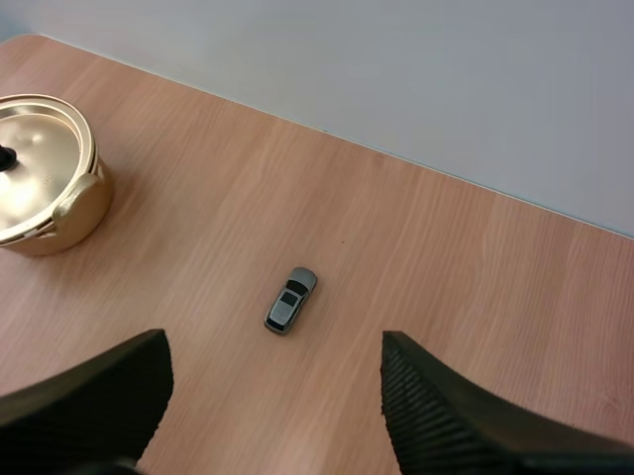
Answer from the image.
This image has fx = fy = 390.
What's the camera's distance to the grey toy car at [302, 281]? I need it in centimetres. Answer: 36.5
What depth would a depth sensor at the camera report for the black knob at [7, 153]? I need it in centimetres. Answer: 34.9
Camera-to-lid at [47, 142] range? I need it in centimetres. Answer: 37.1
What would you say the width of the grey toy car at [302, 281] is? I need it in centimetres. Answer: 2.3
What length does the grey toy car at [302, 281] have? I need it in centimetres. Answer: 6.6
